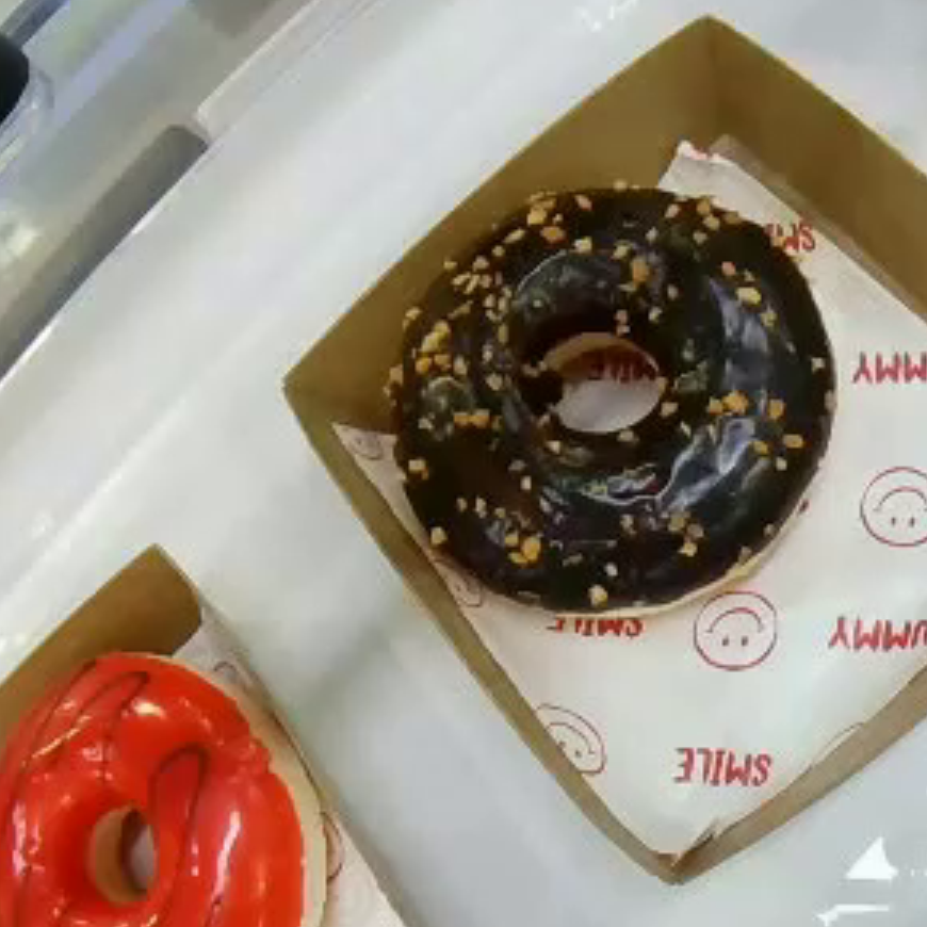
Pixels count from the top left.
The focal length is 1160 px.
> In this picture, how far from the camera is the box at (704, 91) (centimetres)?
24.0 cm
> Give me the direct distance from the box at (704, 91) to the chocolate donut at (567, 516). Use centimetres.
10.5 cm
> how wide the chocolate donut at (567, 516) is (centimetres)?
8.9 cm
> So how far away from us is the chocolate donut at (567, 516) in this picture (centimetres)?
21.9 cm
